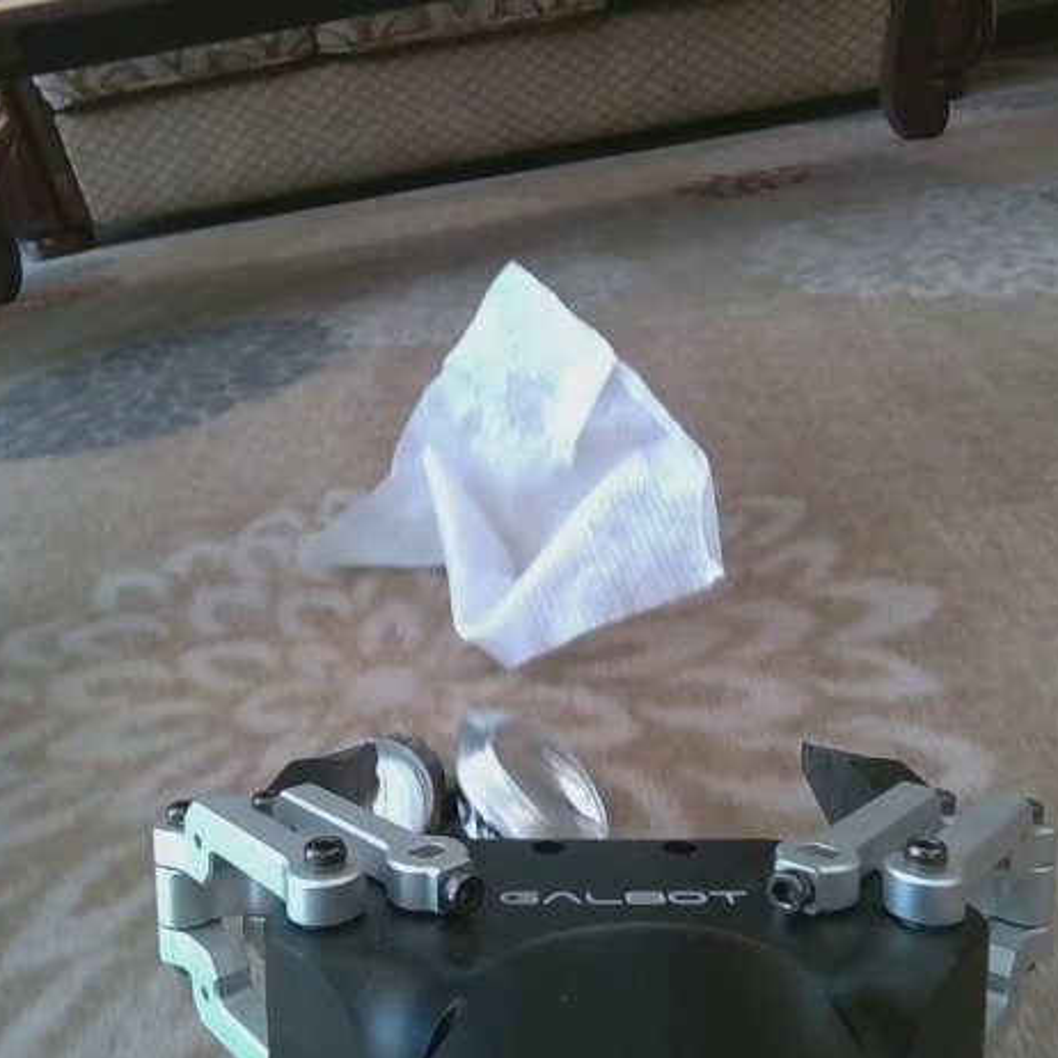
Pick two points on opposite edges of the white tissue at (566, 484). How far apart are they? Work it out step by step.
Real size ≈ 13.0 cm
Edge pixels: (458, 634), (642, 380)
Size in the image = √((642 − 458)² + (634 − 380)²) = 314 px
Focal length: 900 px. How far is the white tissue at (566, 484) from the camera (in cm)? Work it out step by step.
Depth = focal length × real size ÷ size in the image = 900 × 13.0 ÷ 314 = 37.3 cm
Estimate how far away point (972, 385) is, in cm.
55.0
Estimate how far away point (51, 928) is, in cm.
29.1
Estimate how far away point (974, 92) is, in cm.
184.5
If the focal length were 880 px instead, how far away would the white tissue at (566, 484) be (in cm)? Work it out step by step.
Depth = focal length × real size ÷ size in the image = 880 × 13.0 ÷ 314 = 36.4 cm
